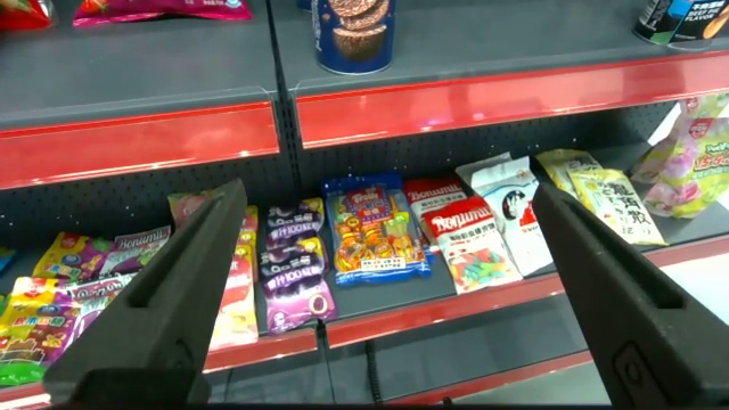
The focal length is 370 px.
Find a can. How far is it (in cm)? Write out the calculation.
Pixel: (353, 22)
Edges: (316, 37), (393, 37)
Span in pixels = 393 - 316 = 77 px
Real span ≈ 6.1 cm
Depth = focal length * real span / span in pixels = 370 * 6.1 / 77 = 29.3 cm
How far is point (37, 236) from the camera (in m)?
0.750
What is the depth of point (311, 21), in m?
0.378
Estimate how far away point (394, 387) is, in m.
0.954
